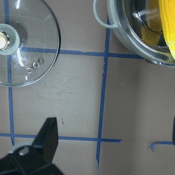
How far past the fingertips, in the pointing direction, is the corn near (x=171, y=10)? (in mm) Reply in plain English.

In the gripper's forward direction, the gap from the tips to the corn near (x=171, y=10) measures 217 millimetres.

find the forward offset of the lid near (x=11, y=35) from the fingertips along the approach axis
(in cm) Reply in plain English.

Ignoring sideways offset, the lid near (x=11, y=35) is ahead of the fingertips along the tool axis by 27.7 centimetres.

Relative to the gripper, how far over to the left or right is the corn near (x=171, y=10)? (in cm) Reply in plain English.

I need to move sideways to line up with the corn near (x=171, y=10), and the move is 11.0 centimetres right.

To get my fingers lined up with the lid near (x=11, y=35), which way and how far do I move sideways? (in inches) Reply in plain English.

For the fingers to line up with the lid near (x=11, y=35), the hand should shift 8.4 inches left.

